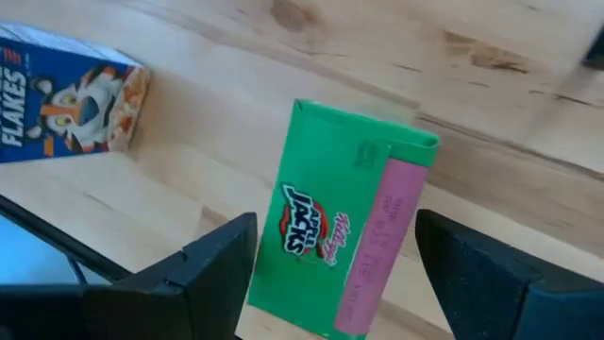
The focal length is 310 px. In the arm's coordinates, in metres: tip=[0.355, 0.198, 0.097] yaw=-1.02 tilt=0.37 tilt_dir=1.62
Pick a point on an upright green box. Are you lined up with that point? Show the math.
Upright green box: at (344, 231)
Going straight down, the gripper lands at: (337, 223)
Gap right in the image ≈ 0.006 m
Gap up in the image ≈ 0.004 m
Image right, in the arm's axes = (cos(yaw), sin(yaw)) = (cos(-1.02), sin(-1.02)) = (0.523, -0.852)
Image up, in the arm's axes = (-sin(yaw), cos(yaw)) = (0.852, 0.523)
Move = gap right · image right + gap up · image up = 0.006 · (0.523, -0.852) + 0.004 · (0.852, 0.523) = (0.007, -0.003) m
Target = tip + move = (0.355, 0.198) + (0.007, -0.003) = (0.362, 0.195) m
Distance to move = √(0.007² + (-0.003)²) = 0.008 m
Lined up (within 0.02 m)? 0.008 < 0.02, so yes
